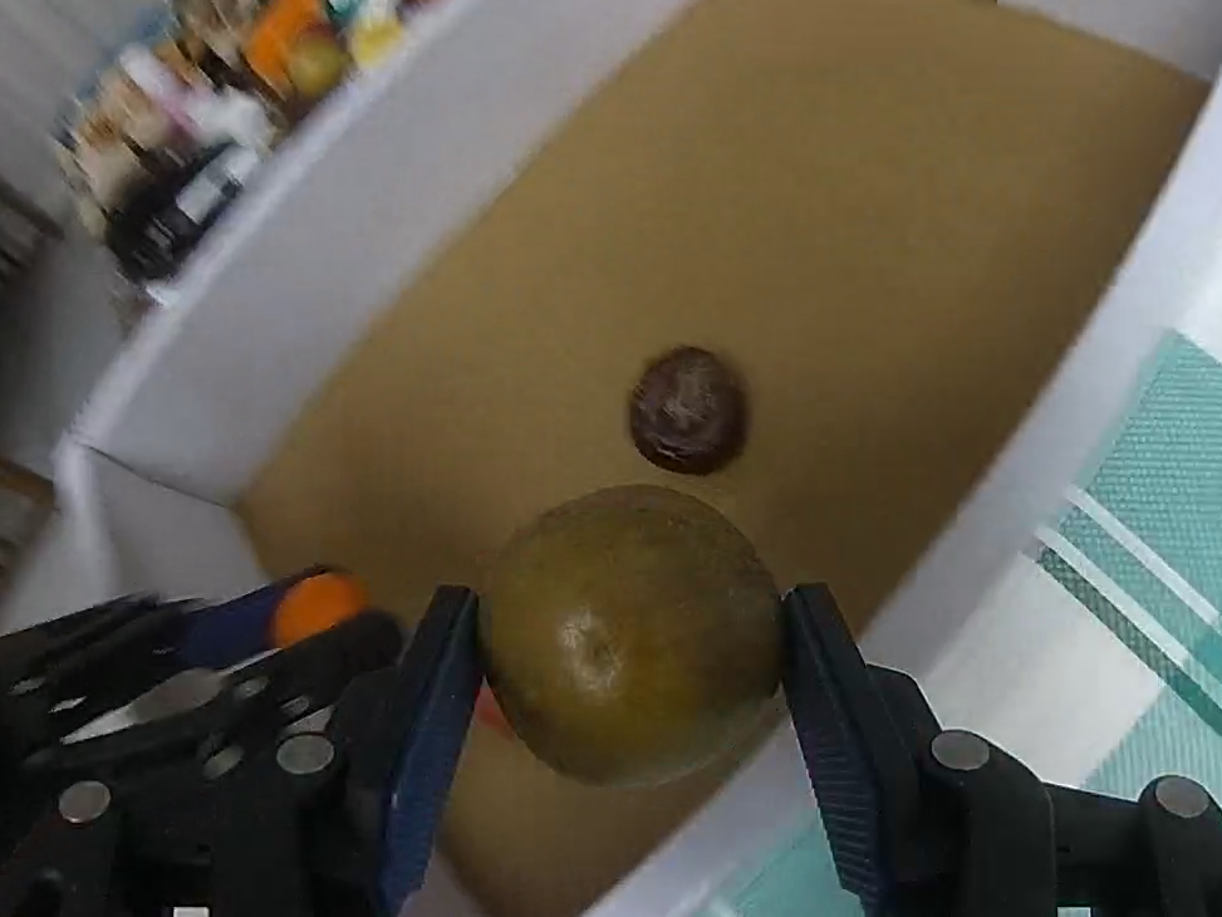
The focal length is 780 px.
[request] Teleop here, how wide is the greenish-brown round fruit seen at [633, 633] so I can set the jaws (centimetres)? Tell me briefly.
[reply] The width of the greenish-brown round fruit seen at [633, 633] is 4.6 cm.
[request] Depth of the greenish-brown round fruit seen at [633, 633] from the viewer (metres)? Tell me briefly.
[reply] The camera sees the greenish-brown round fruit seen at [633, 633] at a depth of 0.103 m.
